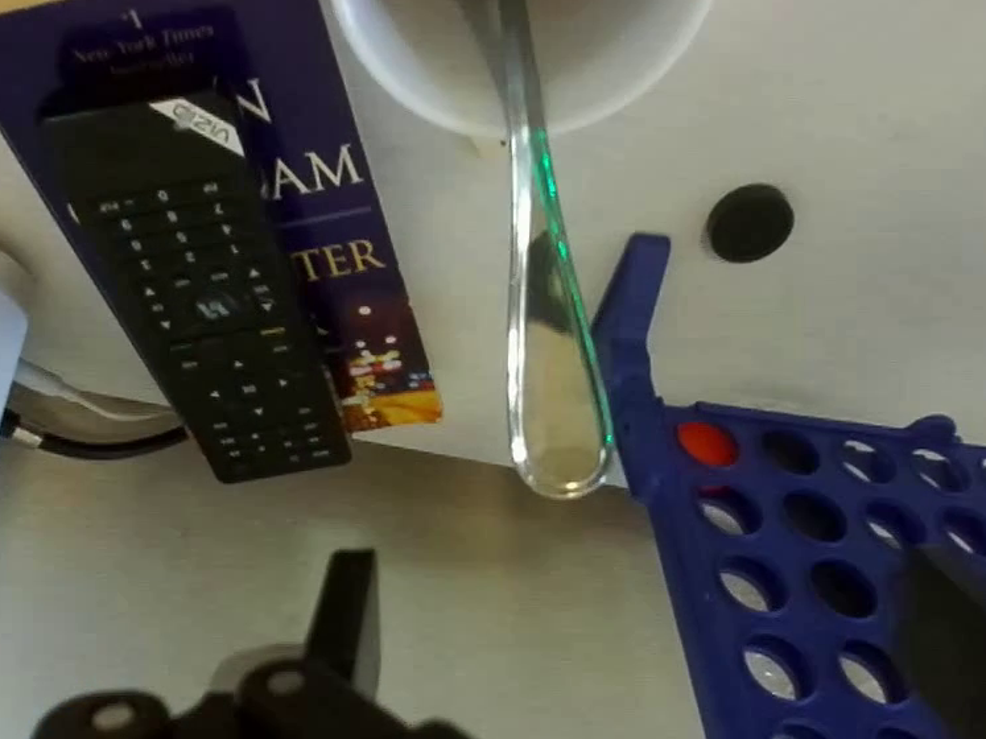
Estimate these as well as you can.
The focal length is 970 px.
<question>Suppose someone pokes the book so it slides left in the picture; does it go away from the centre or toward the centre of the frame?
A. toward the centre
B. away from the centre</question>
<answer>B</answer>
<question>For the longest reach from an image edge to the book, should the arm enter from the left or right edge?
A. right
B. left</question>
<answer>A</answer>
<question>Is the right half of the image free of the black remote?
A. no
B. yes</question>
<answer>B</answer>
